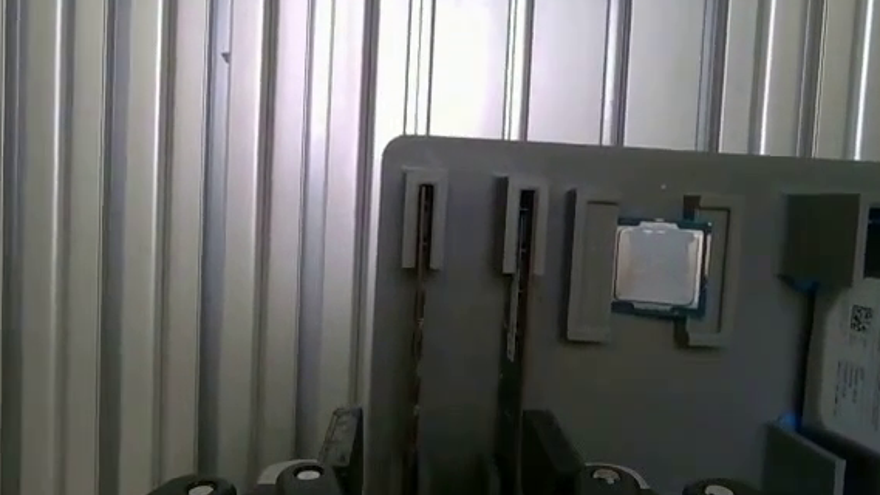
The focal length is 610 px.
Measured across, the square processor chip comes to 1.3 in.
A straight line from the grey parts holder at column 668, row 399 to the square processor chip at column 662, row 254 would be 2.4 in long.
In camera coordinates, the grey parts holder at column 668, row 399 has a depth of 9.5 in.
